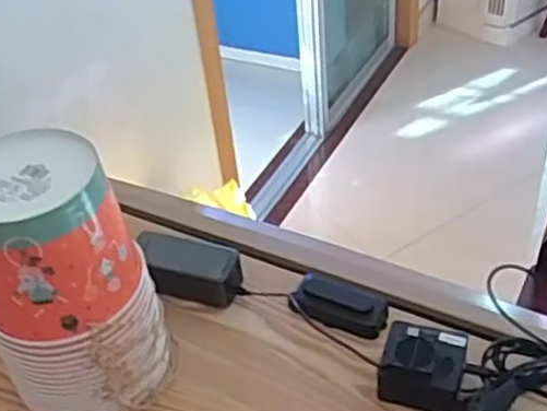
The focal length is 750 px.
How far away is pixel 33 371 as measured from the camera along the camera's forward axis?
0.698 meters

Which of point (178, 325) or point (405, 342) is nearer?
point (405, 342)

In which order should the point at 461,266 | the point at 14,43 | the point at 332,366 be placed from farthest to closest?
the point at 461,266 → the point at 14,43 → the point at 332,366

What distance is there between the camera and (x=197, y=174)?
72.05 inches

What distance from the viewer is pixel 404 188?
228.1cm

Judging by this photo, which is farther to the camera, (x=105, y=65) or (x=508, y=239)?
(x=508, y=239)

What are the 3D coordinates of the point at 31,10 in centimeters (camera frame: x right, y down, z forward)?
(-50.9, -40.9, 156.1)

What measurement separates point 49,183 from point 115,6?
0.975 m

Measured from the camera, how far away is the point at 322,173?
225.8 cm

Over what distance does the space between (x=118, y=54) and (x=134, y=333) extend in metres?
1.018

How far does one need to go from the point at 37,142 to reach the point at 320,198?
163.5cm

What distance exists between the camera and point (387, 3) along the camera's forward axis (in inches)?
104.92

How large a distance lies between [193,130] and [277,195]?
1.896 ft

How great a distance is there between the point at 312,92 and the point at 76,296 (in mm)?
1794

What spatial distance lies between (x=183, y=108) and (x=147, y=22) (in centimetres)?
23.1

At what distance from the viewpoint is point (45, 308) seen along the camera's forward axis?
644 mm

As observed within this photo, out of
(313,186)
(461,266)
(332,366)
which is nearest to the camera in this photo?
(332,366)

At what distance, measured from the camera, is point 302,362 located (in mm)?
789

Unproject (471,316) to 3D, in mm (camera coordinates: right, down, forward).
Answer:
(217, 122, 827)

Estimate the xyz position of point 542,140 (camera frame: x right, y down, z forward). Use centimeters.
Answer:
(81.5, -19.7, 230.3)

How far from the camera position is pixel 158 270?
85.1 cm

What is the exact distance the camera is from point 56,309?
25.53 inches
